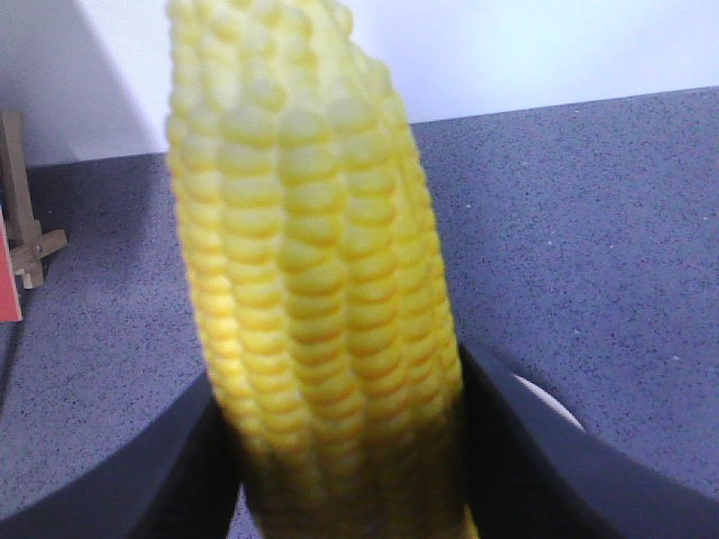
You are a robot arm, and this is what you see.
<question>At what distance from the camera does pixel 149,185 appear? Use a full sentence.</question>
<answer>Pixel 149,185 is at a depth of 0.590 m.</answer>
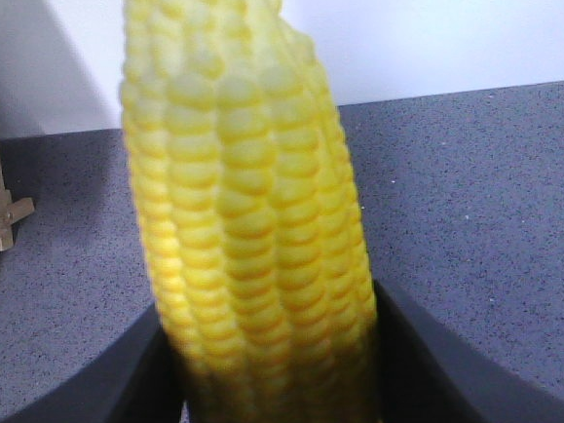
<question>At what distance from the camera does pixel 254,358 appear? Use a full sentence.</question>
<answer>Pixel 254,358 is at a depth of 0.090 m.</answer>
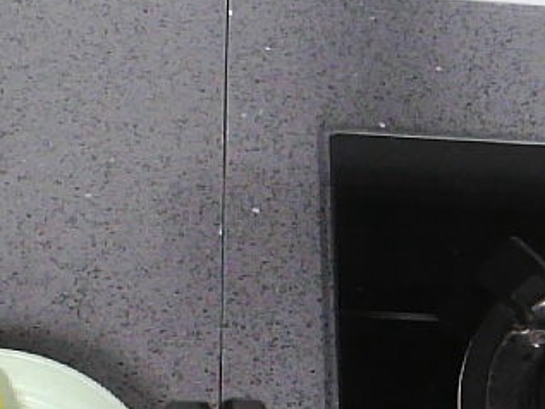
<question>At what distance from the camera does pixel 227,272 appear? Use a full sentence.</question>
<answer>Pixel 227,272 is at a depth of 0.443 m.</answer>
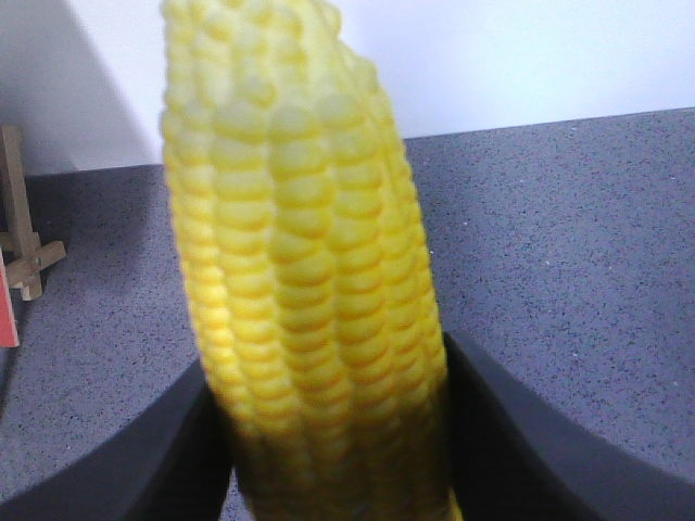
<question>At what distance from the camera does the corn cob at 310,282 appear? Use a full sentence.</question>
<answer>The corn cob at 310,282 is at a depth of 0.082 m.</answer>
